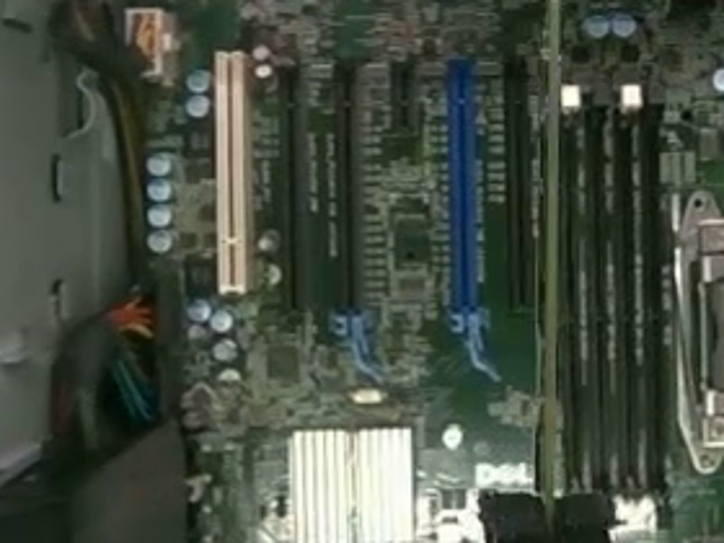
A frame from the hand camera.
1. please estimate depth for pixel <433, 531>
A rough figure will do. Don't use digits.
three hundred eighty-four millimetres
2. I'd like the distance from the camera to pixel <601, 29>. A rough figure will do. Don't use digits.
three hundred fifty-two millimetres
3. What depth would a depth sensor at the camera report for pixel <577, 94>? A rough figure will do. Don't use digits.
three hundred forty-four millimetres
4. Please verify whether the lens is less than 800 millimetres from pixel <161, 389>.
yes
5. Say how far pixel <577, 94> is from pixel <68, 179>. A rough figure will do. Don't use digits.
one hundred seventy millimetres
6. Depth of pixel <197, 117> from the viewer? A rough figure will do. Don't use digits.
three hundred seventy-seven millimetres
